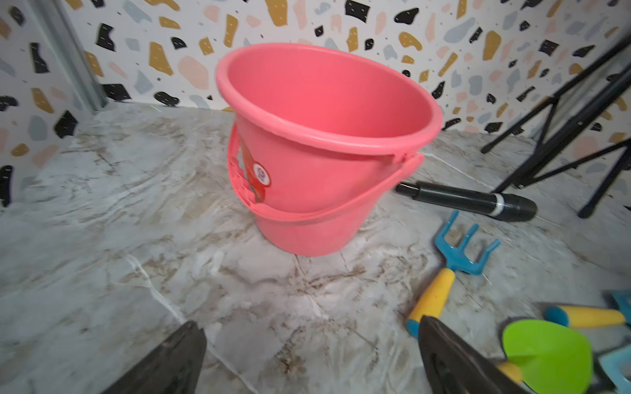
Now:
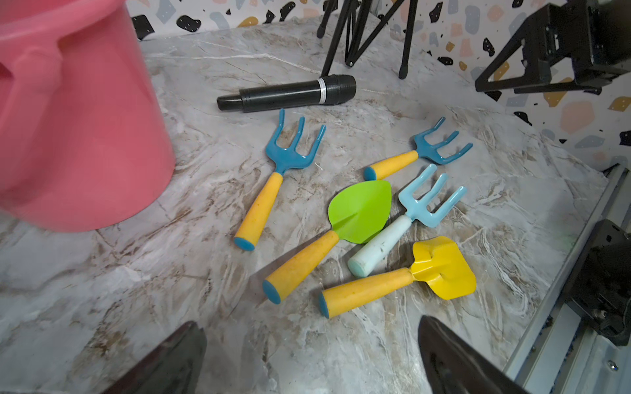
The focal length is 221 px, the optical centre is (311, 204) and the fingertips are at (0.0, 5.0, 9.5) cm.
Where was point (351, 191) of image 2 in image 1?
[534, 326]
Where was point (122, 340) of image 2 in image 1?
[301, 368]
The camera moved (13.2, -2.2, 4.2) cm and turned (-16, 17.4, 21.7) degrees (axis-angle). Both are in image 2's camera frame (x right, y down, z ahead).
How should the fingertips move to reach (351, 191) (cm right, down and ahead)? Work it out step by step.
Match in image 1: (534, 326)
Lens distortion: small
Corrected for the turn = (534, 326) rotated by (16, -17.4, -21.7) degrees = (432, 184)
Shift in x = 432 - 351 = 81 px
Pixels from centre = 432 - 311 = 121 px
Depth = (focal length × move right - pixels from centre × move ahead) / shift = (221 × 13.2 - 121 × 4.2) / 81 = (2917.2 - 508.2) / 81 = 2409 / 81 = 29.7 cm
Right of the camera = (x - centre x) × depth / focal length = (351 - 311) × 29.7 / 221 = 5.4 cm
Down from the camera = (y - centre y) × depth / focal length = (191 - 204) × 29.7 / 221 = -1.7 cm
Offset = (right, down, depth) - fingertips = (5.4, -1.7, 29.7) - (0.0, 5.0, 9.5) = (5.4, -6.7, 20.2) cm
Would closing now pinch that exact spot? no
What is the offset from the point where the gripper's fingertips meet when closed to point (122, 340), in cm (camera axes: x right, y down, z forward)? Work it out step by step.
Match in image 1: (301, 368)
Lens distortion: small
Corrected for the turn = (301, 368) rotated by (16, -17.4, -21.7) degrees = (283, 295)
Shift in x = 283 - 122 = 161 px
Pixels from centre = 283 - 311 = -28 px
Depth = (focal length × move right - pixels from centre × move ahead) / shift = (221 × 13.2 - (-28) × 4.2) / 161 = (2917.2 - (-117.6)) / 161 = 3034.8 / 161 = 18.8 cm
Right of the camera ≈ -16.2 cm
Down from the camera ≈ 10.8 cm
Offset = (right, down, depth) - fingertips = (-16.2, 10.8, 18.8) - (0.0, 5.0, 9.5) = (-16.2, 5.8, 9.3) cm
Would closing now pinch that exact spot? no
